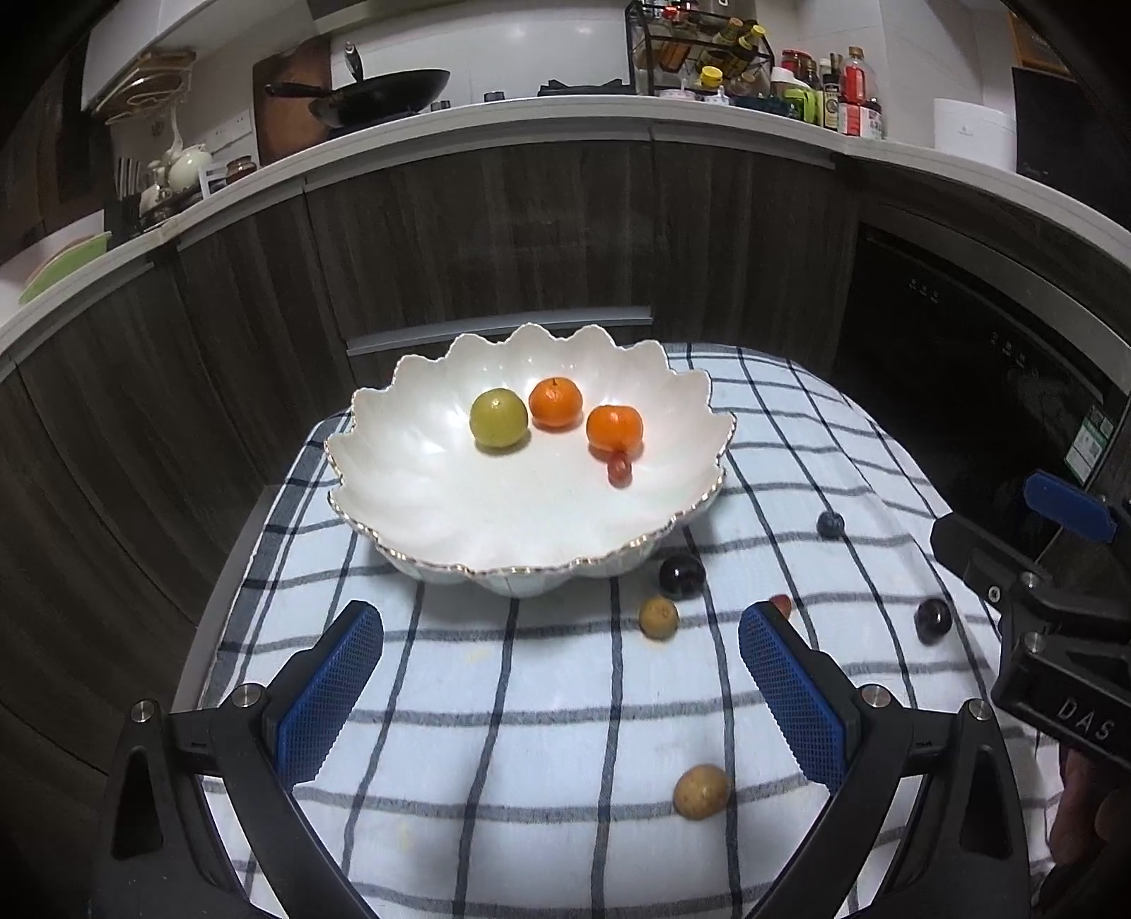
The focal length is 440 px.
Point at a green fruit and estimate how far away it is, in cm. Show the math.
Location: (500, 419)
Opposite edges: (498, 388), (498, 448)
Span in pixels = 448 − 388 = 60 px
Actual span ≈ 4.8 cm
Depth = focal length × actual span / span in pixels = 440 × 4.8 / 60 = 35.2 cm
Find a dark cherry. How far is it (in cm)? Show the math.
Location: (681, 572)
Opposite edges: (681, 554), (681, 599)
Span in pixels = 599 − 554 = 45 px
Actual span ≈ 2.7 cm
Depth = focal length × actual span / span in pixels = 440 × 2.7 / 45 = 26.4 cm
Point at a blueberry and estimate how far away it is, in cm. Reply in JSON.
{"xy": [830, 524], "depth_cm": 26.5}
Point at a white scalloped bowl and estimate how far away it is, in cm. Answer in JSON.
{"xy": [520, 522], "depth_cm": 29.9}
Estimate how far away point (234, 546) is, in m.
0.827
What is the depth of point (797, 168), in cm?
53.3
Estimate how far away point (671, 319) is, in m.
0.753
